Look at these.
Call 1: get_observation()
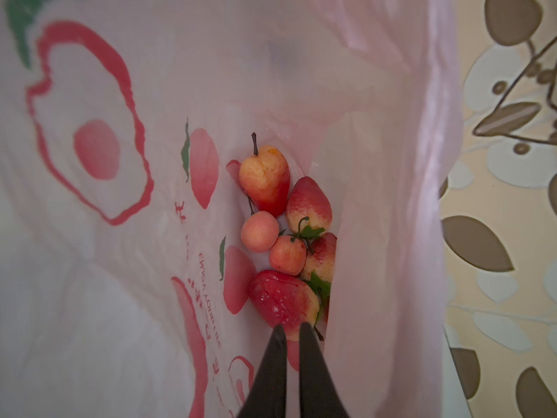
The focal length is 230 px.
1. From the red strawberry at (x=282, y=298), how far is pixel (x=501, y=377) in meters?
Approximately 0.457 m.
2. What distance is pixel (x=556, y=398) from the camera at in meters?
The camera is 0.337 m from pixel (x=556, y=398).
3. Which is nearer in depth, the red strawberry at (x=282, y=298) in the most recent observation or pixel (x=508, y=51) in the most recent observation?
The red strawberry at (x=282, y=298) in the most recent observation is closer.
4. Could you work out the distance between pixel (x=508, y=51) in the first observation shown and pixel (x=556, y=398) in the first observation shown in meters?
They're about 0.492 m apart.
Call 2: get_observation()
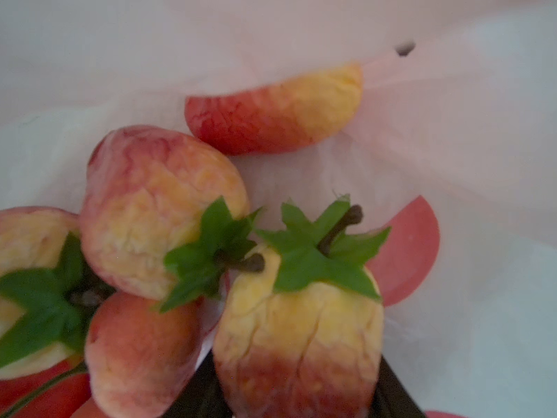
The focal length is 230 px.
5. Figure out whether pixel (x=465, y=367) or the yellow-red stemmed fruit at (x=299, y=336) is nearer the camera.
Pretty sure it's the yellow-red stemmed fruit at (x=299, y=336).
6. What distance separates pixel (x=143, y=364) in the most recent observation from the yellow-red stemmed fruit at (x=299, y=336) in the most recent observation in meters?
That's roughly 0.055 m.
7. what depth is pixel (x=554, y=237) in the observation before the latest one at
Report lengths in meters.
Roughly 0.304 m from the viewpoint.
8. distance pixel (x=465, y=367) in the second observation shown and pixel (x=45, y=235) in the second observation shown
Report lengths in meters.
They're about 0.168 m apart.
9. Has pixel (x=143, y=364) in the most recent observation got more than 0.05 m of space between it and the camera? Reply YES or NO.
YES
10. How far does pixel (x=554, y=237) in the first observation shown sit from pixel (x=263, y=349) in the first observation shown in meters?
It's about 0.416 m.
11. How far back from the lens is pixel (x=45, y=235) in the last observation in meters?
It's roughly 0.090 m from the lens.
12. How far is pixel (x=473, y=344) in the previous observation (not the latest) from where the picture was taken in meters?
That's 0.415 m.
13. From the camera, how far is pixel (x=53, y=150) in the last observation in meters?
Estimated at 0.131 m.
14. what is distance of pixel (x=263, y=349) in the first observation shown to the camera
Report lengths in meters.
0.241 m from the camera.
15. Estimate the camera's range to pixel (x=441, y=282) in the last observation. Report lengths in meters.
Roughly 0.096 m from the viewpoint.
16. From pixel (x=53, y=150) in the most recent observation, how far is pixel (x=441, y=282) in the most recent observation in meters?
~0.199 m
